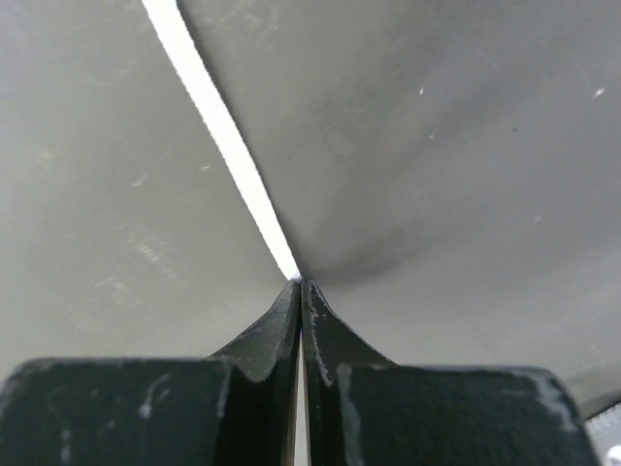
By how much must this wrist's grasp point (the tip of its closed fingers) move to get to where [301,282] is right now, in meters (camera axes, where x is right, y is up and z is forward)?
(0.000, 0.003, -0.006)

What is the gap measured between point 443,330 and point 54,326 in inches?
6.98

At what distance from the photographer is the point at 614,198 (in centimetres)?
13.2

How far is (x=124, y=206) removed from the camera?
5.41 inches

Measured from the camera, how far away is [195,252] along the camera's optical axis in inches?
5.84

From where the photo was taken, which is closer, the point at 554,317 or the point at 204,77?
the point at 204,77

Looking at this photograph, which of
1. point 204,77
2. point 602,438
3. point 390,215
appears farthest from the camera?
point 602,438

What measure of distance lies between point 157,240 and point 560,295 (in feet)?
0.543

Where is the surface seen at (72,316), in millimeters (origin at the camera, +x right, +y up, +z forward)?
(-107, -36, 169)

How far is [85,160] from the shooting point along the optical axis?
0.419 feet

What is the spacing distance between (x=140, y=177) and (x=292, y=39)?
6.9cm

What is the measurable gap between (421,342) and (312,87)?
12.2cm

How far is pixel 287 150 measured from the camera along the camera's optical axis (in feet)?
0.411

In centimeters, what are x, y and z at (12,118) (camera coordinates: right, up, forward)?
(-9.6, 3.8, 12.1)

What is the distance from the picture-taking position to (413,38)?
106 millimetres

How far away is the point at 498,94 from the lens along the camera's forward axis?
0.374 ft

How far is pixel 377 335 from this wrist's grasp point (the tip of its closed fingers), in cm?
4.8

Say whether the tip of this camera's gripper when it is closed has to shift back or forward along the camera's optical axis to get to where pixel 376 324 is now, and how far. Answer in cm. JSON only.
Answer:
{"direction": "forward", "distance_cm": 1.9}

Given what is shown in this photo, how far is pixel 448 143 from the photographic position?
4.83 inches

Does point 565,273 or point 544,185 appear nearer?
point 544,185

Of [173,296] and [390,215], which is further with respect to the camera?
[173,296]

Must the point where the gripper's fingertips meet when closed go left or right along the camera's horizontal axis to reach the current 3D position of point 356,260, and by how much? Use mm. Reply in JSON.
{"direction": "right", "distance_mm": 22}

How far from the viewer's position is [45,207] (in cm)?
13.8

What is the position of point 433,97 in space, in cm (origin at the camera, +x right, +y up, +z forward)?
(3.7, 4.2, 11.5)

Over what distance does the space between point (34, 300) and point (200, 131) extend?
0.113 m

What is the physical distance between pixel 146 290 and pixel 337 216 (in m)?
0.087

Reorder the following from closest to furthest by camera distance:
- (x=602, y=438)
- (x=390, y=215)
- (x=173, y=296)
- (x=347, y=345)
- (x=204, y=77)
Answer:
(x=347, y=345), (x=204, y=77), (x=390, y=215), (x=173, y=296), (x=602, y=438)
